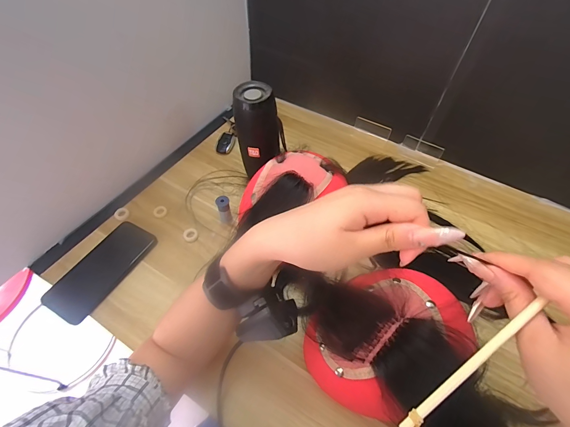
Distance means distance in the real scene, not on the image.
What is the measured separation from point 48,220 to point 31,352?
110.0 cm

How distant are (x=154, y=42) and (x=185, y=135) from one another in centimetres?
20.3

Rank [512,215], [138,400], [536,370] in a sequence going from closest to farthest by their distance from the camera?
1. [536,370]
2. [138,400]
3. [512,215]

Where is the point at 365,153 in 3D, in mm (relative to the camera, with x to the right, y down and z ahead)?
(176, -131, 635)

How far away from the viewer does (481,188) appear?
58.2 centimetres

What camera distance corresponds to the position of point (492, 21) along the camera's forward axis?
1.633 ft

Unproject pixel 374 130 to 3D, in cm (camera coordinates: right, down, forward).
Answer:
(20.2, -18.7, 65.6)

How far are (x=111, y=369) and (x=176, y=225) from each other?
0.842 ft

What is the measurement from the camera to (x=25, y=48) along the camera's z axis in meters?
0.231

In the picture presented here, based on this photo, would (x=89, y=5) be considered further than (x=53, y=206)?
No

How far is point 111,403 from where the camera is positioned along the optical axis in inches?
9.45

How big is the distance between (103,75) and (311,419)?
0.497 metres

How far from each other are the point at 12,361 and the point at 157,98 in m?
1.286

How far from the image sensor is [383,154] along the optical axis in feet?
2.060

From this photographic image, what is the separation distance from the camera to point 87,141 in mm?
409

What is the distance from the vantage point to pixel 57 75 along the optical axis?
294 millimetres

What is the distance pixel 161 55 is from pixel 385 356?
530 mm

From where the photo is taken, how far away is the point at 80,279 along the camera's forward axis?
44.1cm

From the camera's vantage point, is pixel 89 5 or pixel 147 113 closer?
pixel 89 5

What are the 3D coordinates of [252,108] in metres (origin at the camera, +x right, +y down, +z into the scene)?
(-0.049, -0.159, 0.439)

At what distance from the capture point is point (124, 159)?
0.509m

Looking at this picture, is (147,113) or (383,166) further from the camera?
(383,166)

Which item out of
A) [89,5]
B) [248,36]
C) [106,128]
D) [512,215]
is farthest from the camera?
[248,36]
